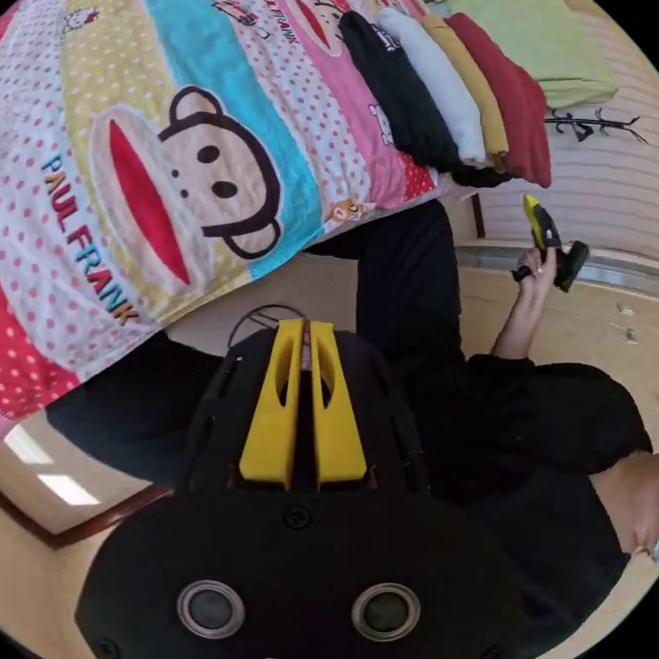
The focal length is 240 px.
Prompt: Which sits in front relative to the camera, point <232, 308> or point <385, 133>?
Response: Point <385, 133>.

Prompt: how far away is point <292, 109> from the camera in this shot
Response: 235 millimeters.

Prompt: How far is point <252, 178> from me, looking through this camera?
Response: 216 millimeters.

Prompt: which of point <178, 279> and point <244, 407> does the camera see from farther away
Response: Point <178, 279>.

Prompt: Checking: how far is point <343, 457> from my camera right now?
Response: 66 millimeters.

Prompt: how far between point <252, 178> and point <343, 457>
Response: 260 millimeters.

